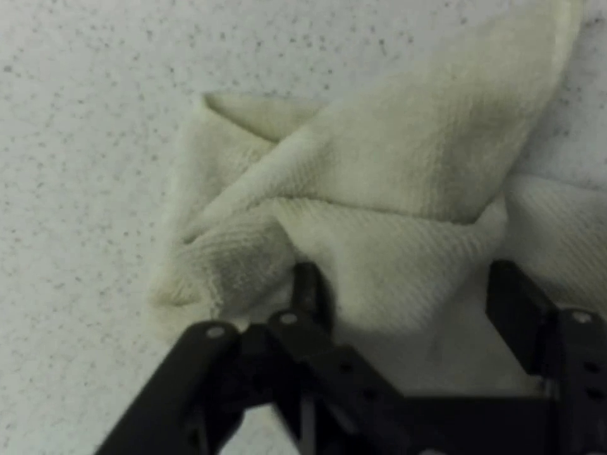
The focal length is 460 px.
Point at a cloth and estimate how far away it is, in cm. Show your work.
Position in the image: (359, 185)
Edge pixels: (149, 303), (567, 185)
Size in the image = √((567 − 149)² + (303 − 185)²) = 434 px
Actual size ≈ 15.1 cm
Depth = focal length × actual size / size in the image = 460 × 15.1 / 434 = 16.0 cm
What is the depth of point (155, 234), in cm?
16.8
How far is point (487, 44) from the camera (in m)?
0.142
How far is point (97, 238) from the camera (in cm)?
16.8
